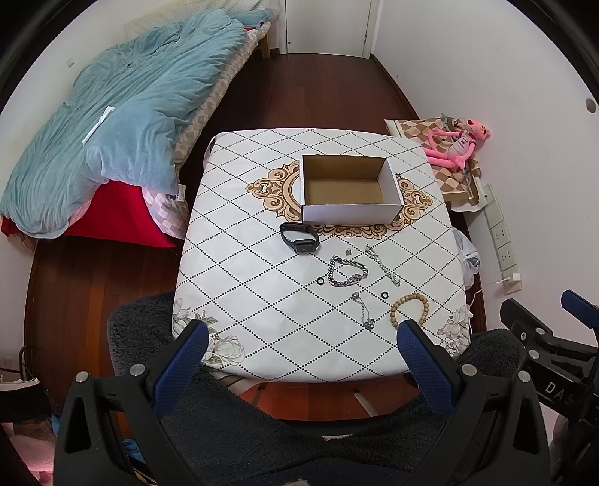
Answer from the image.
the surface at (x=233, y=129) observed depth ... 1192 millimeters
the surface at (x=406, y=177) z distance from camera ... 489 millimeters
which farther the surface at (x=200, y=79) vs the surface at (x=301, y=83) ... the surface at (x=301, y=83)
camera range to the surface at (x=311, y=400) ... 689 millimeters
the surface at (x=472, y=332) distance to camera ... 743 millimeters
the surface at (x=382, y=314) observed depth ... 374 millimeters
